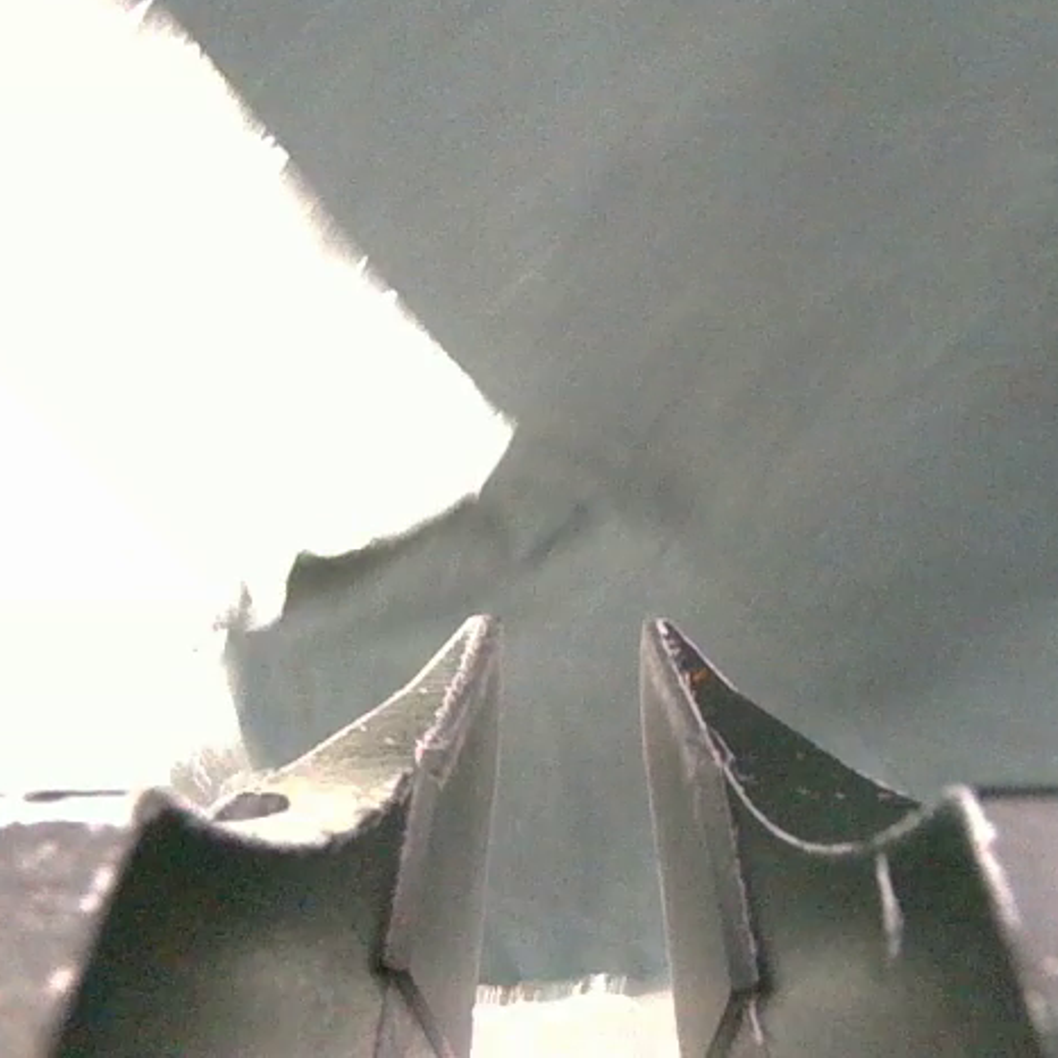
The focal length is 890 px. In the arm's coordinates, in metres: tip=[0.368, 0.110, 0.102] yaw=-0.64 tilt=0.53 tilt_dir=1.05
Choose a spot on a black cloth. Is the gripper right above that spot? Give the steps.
Black cloth: pixel (759, 230)
Where the gripper would land: (596, 478)
Gap right in the picture ≈ 0.039 m
Gap up in the picture ≈ 0.063 m
Picture right, in the arm's axes = (cos(yaw), sin(yaw)) = (cos(-0.64), sin(-0.64)) = (0.802, -0.597)
Picture up, in the arm's axes = (-sin(yaw), cos(yaw)) = (0.597, 0.802)
Move = gap right * picture right + gap up * picture up = 0.039 * (0.802, -0.597) + 0.063 * (0.597, 0.802) = (0.069, 0.027) m
New position = tip + move = (0.368, 0.110) + (0.069, 0.027) = (0.437, 0.137) m
Length of the move = sqrt(0.069^2 + 0.027^2) = 0.074 m
Lined up (within 0.02 m)? 0.074 >= 0.02, so no
